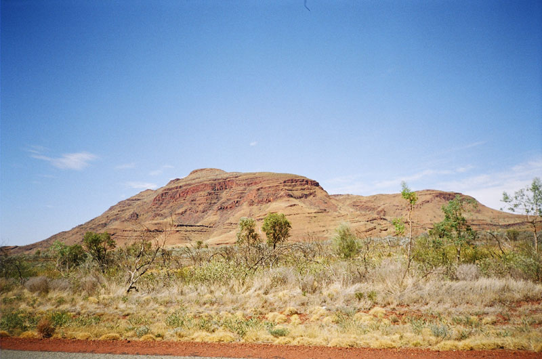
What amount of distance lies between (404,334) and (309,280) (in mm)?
4971

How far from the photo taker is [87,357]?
5.41m

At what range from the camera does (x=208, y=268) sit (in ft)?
39.6

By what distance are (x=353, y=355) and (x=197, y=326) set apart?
13.2 ft

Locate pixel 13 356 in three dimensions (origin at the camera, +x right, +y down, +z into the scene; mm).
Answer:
(-5147, 3547, 5520)

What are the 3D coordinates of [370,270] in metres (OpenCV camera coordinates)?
(4.01, 3.68, 11.14)

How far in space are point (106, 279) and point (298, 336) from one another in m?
11.3

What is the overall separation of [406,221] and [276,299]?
5.69m

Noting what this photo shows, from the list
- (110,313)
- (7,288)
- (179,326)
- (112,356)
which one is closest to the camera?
(112,356)

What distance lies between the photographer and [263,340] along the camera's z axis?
20.0 feet

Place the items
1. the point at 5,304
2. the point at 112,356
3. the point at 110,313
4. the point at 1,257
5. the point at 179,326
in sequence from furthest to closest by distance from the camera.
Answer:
the point at 1,257
the point at 5,304
the point at 110,313
the point at 179,326
the point at 112,356

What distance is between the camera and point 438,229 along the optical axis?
56.5 feet

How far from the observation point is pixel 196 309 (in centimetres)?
905

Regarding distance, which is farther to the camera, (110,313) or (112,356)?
(110,313)

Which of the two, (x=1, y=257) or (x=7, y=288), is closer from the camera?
(x=7, y=288)

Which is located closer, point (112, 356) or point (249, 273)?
point (112, 356)

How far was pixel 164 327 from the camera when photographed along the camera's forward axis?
24.0 feet

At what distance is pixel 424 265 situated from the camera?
11.0 metres

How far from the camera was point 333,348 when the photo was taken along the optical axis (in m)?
5.50

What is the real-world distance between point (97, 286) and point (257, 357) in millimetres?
11025

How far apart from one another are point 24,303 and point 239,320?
33.3 feet

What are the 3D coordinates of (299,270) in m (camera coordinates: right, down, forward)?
(1.20, 3.80, 11.50)

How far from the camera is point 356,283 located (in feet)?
34.9
